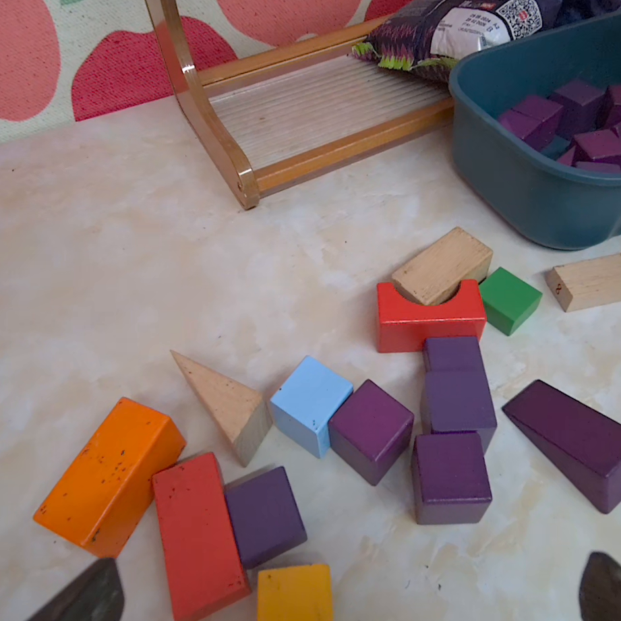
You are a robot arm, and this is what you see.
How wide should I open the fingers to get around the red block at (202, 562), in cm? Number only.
3.0

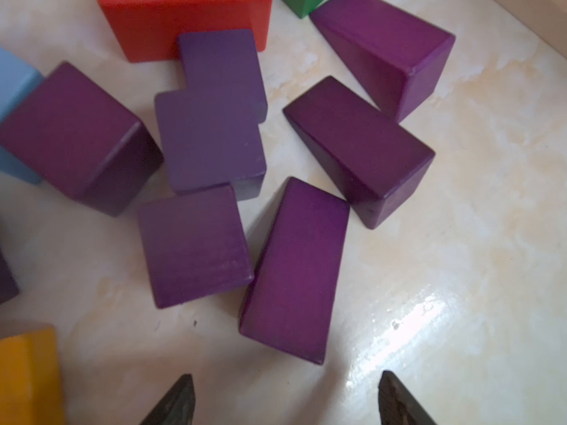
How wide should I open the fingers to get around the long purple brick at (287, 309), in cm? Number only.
2.8

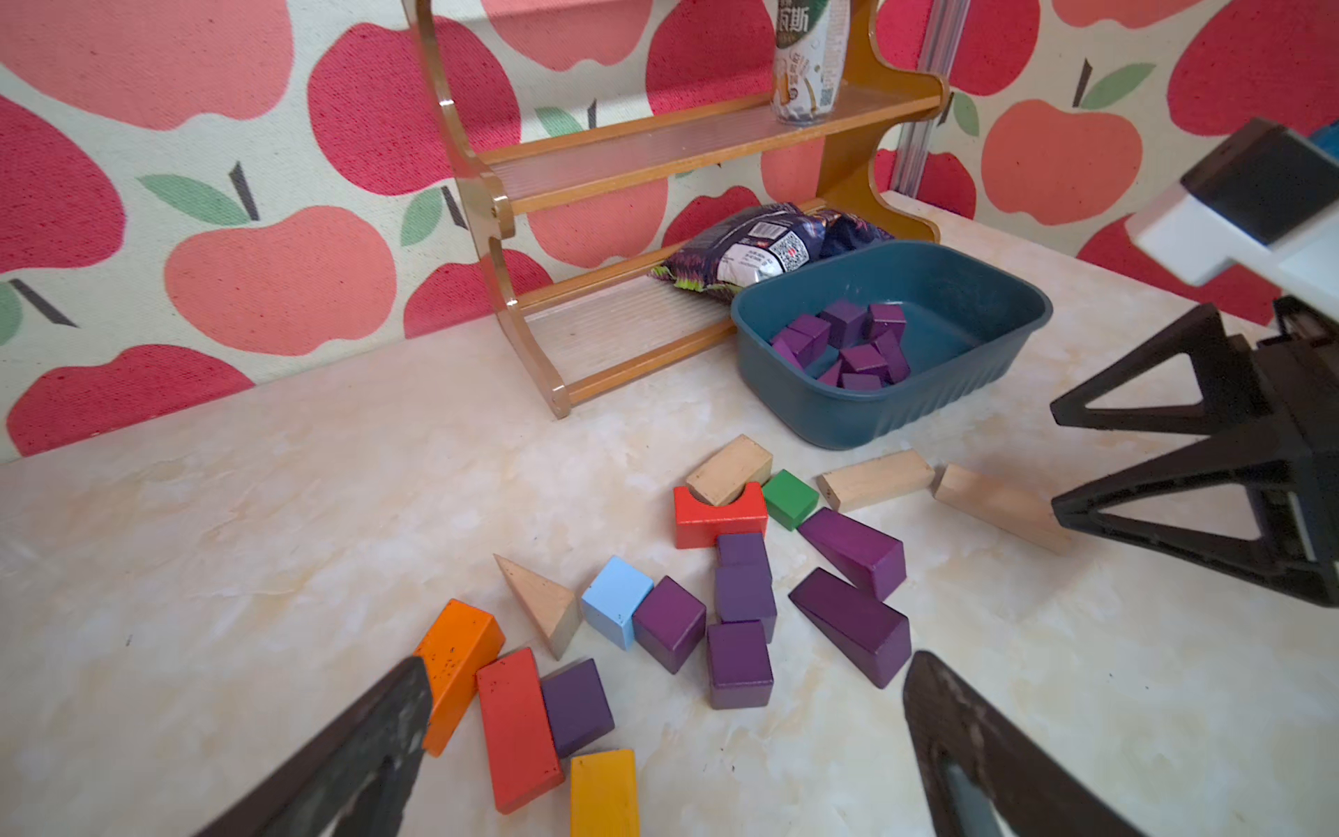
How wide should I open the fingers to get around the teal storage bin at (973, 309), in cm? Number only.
25.1

